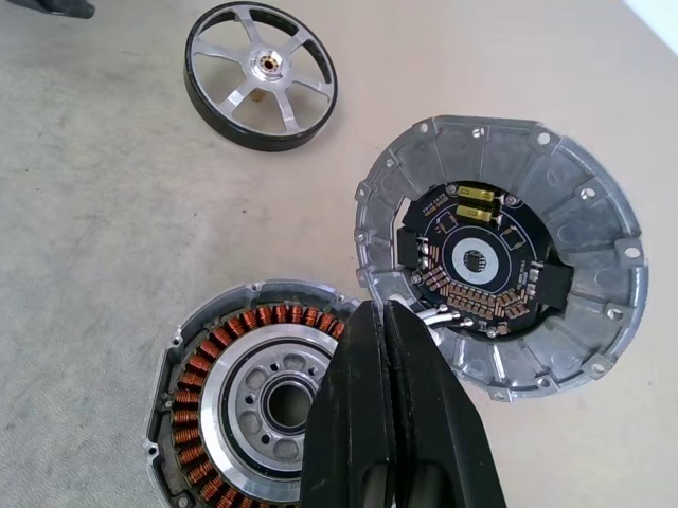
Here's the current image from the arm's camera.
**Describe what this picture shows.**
A black gripper is held over a pale surface with parts of a disassembled motor on it, including a housing with copper coils, a spoked ring and a grey cover with a circuit board.

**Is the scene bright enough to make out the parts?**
Yes, the scene is brightly lit and the parts are easy to make out.

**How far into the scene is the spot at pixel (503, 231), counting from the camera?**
10.3cm

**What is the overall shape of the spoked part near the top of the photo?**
It is round, like a wheel.

